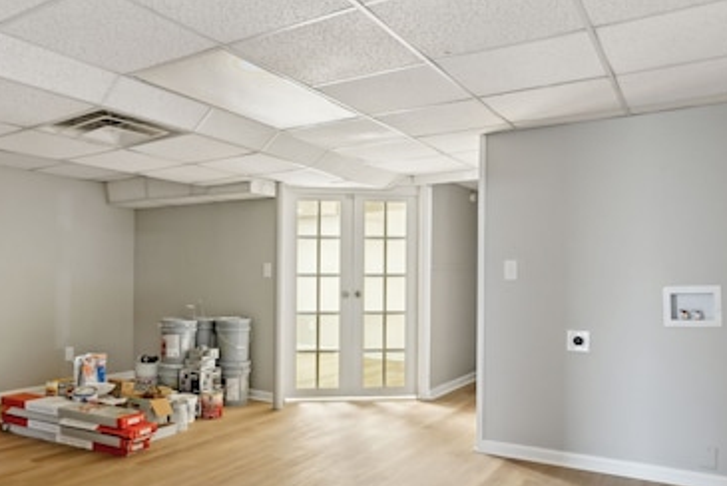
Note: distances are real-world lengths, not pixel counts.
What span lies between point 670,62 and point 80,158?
4173mm

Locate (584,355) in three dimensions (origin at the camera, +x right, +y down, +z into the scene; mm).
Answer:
(1429, 751, 4105)

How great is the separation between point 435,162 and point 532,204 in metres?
1.33

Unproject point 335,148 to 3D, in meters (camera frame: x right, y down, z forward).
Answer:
(-0.25, -0.77, 5.02)

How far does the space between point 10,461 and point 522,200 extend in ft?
12.9

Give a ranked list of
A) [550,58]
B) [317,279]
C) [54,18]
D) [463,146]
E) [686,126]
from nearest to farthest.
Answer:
[54,18], [550,58], [686,126], [463,146], [317,279]

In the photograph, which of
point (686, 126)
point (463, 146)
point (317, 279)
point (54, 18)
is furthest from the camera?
point (317, 279)

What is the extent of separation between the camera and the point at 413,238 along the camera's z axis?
637cm

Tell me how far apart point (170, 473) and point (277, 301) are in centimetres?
240

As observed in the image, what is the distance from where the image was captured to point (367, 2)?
8.05 feet

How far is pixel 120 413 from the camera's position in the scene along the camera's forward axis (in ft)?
13.7

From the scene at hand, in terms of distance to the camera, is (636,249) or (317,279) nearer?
(636,249)

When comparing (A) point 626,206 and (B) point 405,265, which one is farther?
(B) point 405,265

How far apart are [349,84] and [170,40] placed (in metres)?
1.01

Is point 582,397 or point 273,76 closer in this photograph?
point 273,76

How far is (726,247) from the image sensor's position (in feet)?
12.5

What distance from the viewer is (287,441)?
453 centimetres

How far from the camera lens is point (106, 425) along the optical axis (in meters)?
4.01

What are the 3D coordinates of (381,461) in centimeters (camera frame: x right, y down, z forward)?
(11, 151, 409)

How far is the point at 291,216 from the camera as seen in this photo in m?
6.06

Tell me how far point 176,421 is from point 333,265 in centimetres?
234

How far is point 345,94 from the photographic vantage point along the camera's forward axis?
3.54 m

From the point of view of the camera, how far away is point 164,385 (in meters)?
5.56
